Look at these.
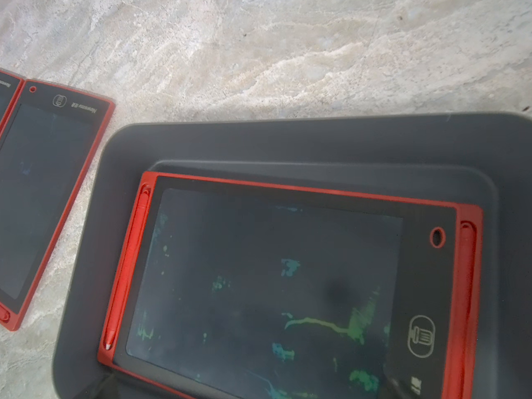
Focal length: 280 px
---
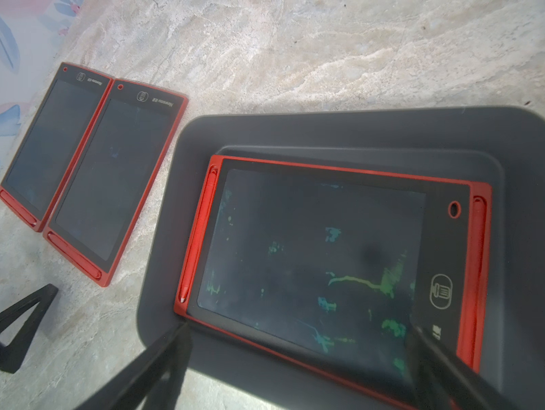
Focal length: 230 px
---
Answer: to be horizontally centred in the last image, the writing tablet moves right.
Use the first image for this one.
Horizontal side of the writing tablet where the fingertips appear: right
